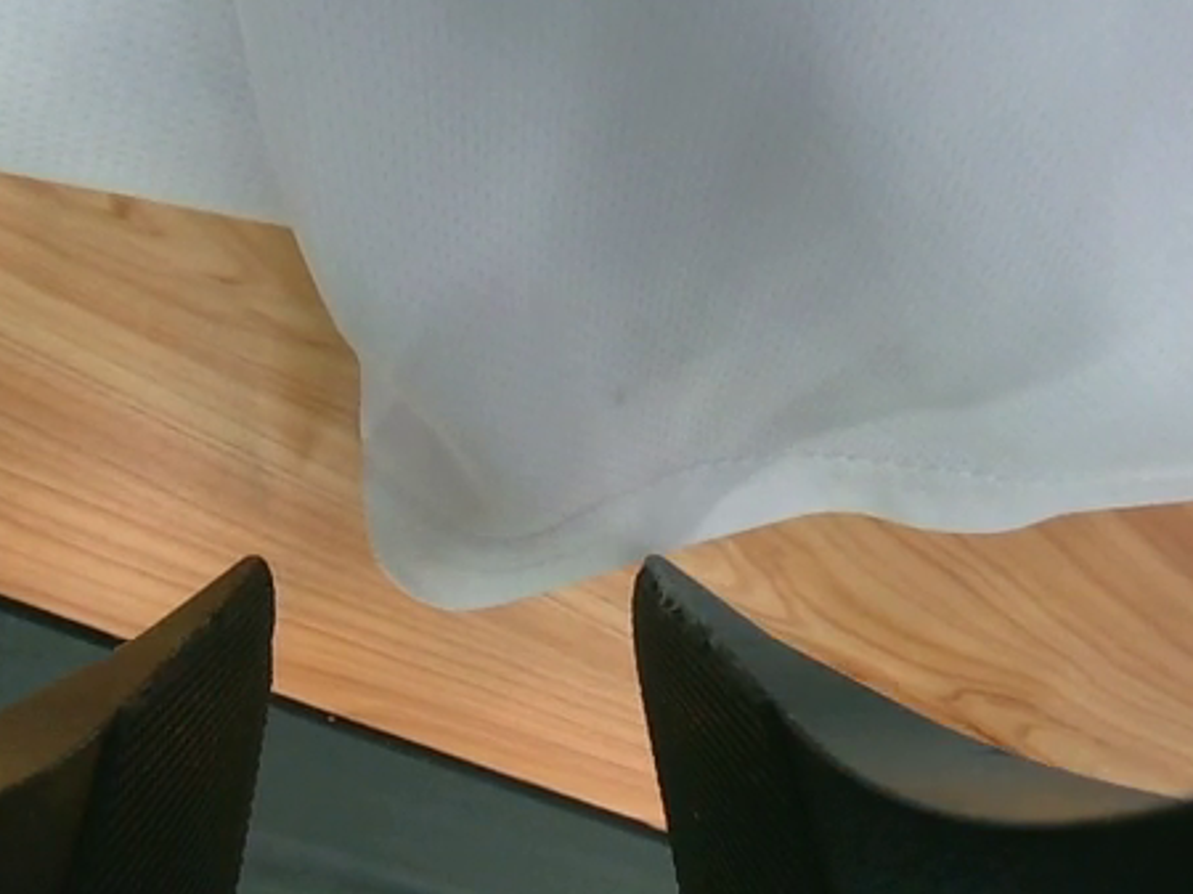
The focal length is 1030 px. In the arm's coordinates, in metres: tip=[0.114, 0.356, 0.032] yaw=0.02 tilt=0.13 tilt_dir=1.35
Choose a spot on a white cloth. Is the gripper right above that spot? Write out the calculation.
White cloth: at (743, 168)
Spot straight below the gripper: (454, 565)
Error right in the picture ≈ 0.033 m
Error up in the picture ≈ 0.060 m
Picture right, in the arm's axes = (cos(yaw), sin(yaw)) = (cos(0.02), sin(0.02)) = (1.000, 0.020)
Picture up, in the arm's axes = (-sin(yaw), cos(yaw)) = (-0.020, 1.000)
Move = error right × picture right + error up × picture up = 0.033 × (1.000, 0.020) + 0.060 × (-0.020, 1.000) = (0.032, 0.061) m
New position = tip + move = (0.114, 0.356) + (0.032, 0.061) = (0.146, 0.417) m
Length of the move = √(0.032² + 0.061²) = 0.069 m
Lined up (within 0.02 m)? 0.069 ≥ 0.02, so no
